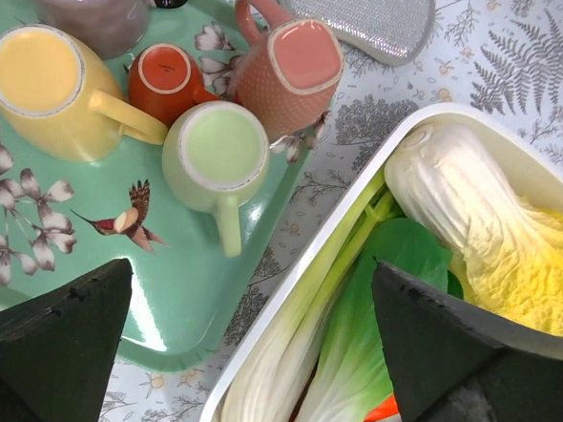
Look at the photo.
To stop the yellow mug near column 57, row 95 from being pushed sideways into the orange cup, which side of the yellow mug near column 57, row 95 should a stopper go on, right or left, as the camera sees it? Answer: right
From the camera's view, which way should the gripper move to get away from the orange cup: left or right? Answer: right
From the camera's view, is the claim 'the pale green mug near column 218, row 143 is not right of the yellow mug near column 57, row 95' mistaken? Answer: yes
